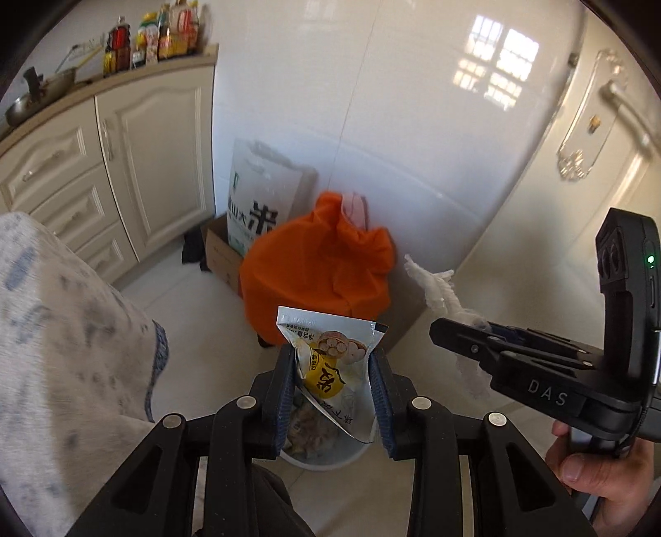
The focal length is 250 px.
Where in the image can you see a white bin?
[331,457]

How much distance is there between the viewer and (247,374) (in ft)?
2.487

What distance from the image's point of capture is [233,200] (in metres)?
0.686

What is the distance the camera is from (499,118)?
0.316m

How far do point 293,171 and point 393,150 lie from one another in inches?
9.38

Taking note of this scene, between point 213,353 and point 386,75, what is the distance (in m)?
0.899

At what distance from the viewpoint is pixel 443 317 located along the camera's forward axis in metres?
0.160

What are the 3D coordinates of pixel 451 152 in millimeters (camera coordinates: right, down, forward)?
(235, -266, 416)

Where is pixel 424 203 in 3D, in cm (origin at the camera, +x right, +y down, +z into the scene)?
(20.4, -18.5, 51.9)

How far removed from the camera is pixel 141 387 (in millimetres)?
221

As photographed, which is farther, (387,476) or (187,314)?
(187,314)

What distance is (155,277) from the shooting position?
876mm

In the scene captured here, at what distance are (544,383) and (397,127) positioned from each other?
1.740 feet

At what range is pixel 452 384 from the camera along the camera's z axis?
0.600m

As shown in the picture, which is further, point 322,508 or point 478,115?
point 322,508

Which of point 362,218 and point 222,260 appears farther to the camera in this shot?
point 222,260

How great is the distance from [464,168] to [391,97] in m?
0.207

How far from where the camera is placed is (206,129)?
71.7 cm
